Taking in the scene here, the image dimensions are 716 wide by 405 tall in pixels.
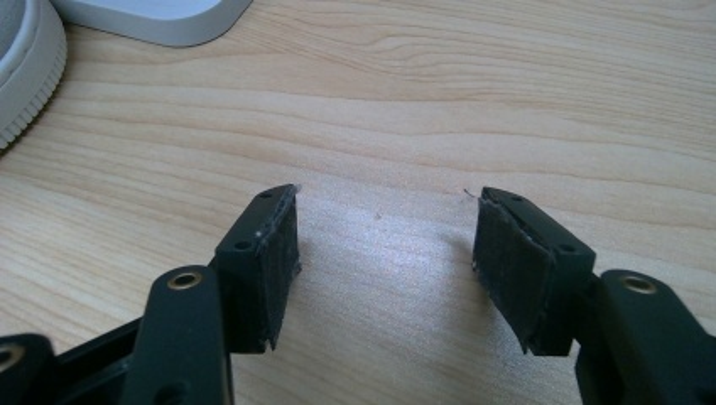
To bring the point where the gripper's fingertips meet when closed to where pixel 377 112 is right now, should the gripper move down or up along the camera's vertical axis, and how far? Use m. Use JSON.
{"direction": "up", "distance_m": 0.043}

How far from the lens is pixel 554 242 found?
6.9 cm

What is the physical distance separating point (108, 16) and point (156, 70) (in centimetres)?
3.1

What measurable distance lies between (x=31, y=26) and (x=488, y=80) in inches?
6.70

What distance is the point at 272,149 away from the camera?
0.422 feet

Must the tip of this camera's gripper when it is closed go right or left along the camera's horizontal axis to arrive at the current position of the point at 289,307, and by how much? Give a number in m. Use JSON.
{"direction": "left", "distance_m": 0.028}

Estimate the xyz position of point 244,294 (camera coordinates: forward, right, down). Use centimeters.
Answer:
(6.8, -2.1, 1.7)

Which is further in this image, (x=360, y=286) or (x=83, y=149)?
(x=83, y=149)

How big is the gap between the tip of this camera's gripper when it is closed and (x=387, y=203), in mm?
11

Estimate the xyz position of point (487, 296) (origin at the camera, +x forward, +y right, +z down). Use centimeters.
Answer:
(10.5, 3.8, 2.7)

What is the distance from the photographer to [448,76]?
148 mm

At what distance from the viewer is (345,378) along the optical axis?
0.094 meters

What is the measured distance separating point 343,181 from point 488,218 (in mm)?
51

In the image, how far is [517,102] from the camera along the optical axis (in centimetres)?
14.2

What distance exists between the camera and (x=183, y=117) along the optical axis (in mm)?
135

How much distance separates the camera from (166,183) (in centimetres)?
12.1

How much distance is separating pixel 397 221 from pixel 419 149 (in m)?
0.030

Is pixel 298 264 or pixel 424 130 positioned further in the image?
pixel 424 130

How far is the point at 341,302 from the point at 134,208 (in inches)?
2.88

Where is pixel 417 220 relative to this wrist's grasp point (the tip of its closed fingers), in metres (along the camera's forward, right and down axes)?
(0.004, 0.011, -0.003)

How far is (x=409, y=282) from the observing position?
10.7cm

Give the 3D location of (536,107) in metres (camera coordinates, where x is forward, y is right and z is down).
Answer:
(0.141, 0.070, -0.037)

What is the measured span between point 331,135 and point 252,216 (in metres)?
0.062

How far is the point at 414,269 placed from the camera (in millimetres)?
109
